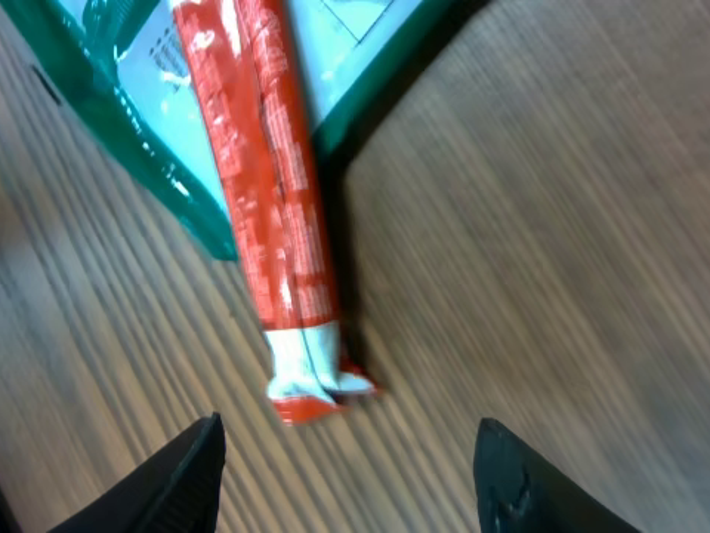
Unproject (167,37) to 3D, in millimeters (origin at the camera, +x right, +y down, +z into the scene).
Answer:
(-51, -62, 129)

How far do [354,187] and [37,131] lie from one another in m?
0.131

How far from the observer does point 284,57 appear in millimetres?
114

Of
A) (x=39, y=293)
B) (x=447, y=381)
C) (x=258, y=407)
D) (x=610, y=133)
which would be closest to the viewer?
(x=610, y=133)

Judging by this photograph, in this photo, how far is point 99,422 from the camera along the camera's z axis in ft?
0.606

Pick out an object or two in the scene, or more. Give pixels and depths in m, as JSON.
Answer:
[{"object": "red packet", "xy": [277, 194], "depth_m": 0.120}]

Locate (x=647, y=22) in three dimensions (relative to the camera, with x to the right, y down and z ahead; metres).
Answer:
(0.058, -0.048, 0.095)

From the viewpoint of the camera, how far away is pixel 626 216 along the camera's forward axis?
0.333ft

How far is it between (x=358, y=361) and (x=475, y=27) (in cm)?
8.8

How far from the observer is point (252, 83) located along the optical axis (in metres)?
0.117

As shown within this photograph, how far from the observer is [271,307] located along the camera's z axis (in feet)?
0.409

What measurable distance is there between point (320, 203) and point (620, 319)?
0.074 meters

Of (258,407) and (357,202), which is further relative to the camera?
(258,407)

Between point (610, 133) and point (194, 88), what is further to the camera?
point (194, 88)

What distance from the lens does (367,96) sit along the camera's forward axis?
11.6 cm

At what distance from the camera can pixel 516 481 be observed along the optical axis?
0.072m

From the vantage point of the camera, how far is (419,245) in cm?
12.1

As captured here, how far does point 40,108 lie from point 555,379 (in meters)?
0.193
